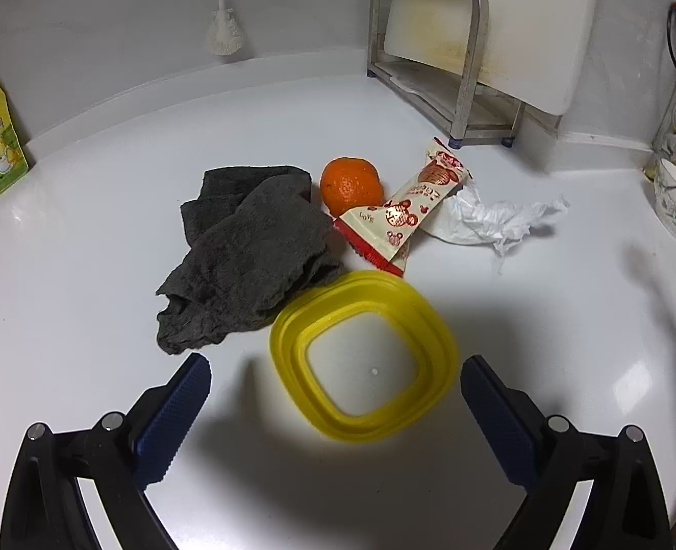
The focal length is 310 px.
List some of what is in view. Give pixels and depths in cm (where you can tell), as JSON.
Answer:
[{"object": "metal rack", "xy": [470, 71], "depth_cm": 19.6}, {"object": "grey rag", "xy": [245, 248], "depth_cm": 14.9}, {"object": "white cutting board", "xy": [495, 2]}, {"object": "red-and-cream snack wrapper", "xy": [408, 213], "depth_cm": 15.6}, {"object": "brush", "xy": [222, 24], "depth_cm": 26.7}, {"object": "yellow lid", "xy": [365, 353], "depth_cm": 14.4}]

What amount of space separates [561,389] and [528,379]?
0.079ft

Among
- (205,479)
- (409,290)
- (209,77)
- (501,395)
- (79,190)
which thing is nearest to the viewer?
(501,395)

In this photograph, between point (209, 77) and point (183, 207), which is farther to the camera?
point (209, 77)

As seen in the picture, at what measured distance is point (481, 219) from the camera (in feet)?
0.535

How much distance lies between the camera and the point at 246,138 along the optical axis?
0.860 feet

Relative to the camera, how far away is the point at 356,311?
6.07 inches

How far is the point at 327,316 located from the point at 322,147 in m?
0.163

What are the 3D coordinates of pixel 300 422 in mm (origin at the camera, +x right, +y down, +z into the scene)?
(-16, 63, 124)

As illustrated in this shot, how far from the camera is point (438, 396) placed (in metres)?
0.125

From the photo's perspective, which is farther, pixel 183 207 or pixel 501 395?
pixel 183 207

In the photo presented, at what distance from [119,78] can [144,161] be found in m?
0.180

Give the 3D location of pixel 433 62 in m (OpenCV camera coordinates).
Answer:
(0.093, -0.207, 0.243)

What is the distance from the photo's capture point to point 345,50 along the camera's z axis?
34.8 cm

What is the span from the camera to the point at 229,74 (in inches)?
13.04

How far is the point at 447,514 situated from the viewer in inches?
3.82

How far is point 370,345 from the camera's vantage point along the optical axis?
5.75 inches

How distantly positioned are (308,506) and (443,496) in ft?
0.185
